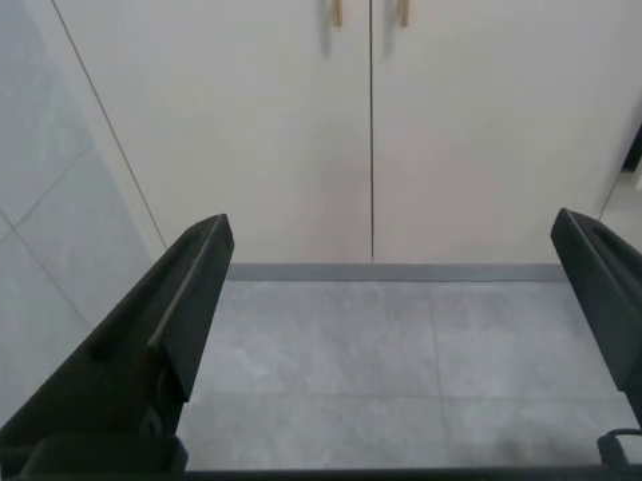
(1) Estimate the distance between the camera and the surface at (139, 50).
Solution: 633mm
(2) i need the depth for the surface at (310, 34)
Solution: 588mm
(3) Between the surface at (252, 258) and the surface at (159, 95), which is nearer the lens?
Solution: The surface at (159, 95)
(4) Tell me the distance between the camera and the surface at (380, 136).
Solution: 686mm
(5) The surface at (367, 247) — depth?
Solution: 868mm
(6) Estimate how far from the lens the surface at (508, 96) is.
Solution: 614mm
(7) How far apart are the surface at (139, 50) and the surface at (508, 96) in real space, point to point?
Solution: 529mm
